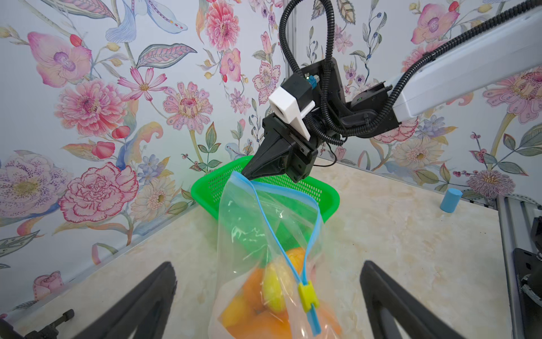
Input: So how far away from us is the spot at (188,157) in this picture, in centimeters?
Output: Close to 61.4cm.
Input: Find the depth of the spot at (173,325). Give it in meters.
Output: Looks like 0.353m.
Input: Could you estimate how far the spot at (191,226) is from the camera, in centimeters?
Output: Estimated at 55.5cm.
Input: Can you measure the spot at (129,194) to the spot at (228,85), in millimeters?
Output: About 431mm, straight-line.
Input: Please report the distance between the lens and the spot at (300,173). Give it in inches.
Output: It's 11.7in away.
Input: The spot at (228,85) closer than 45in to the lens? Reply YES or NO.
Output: YES.
